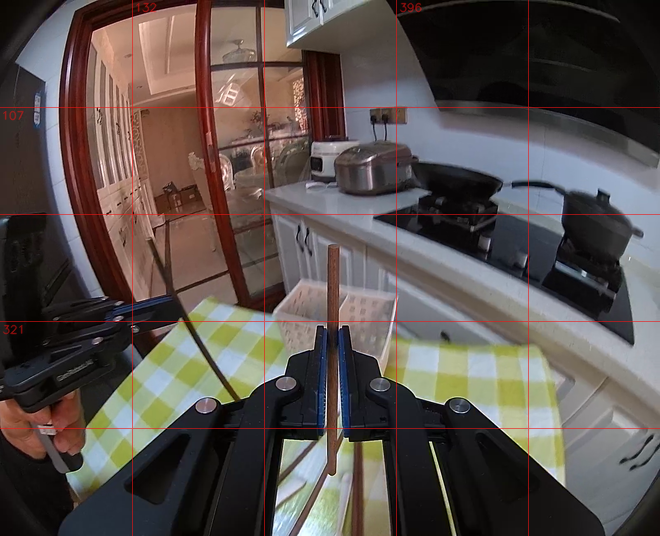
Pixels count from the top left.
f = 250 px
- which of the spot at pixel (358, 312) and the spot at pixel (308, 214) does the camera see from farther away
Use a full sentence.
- Given the spot at pixel (358, 312) and the spot at pixel (308, 214), the farther one from the lens is the spot at pixel (308, 214).
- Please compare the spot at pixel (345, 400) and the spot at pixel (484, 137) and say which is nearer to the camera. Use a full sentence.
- Of the spot at pixel (345, 400) and the spot at pixel (484, 137), the lower depth value goes to the spot at pixel (345, 400).
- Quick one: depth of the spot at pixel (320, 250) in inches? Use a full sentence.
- The distance between the lens and the spot at pixel (320, 250) is 40.4 in.
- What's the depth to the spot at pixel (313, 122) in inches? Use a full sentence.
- In camera coordinates, the spot at pixel (313, 122) has a depth of 55.2 in.
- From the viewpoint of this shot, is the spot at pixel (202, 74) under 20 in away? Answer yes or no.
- no
